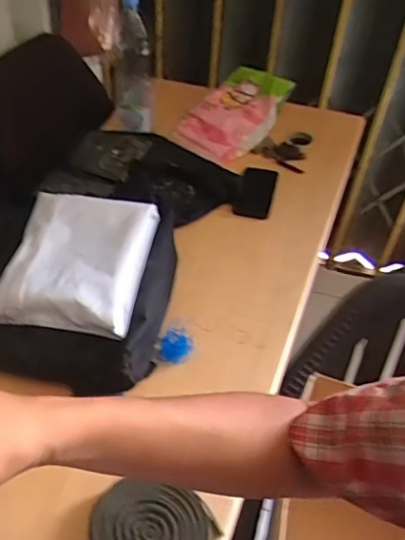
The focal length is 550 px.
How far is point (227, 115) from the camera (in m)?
1.299
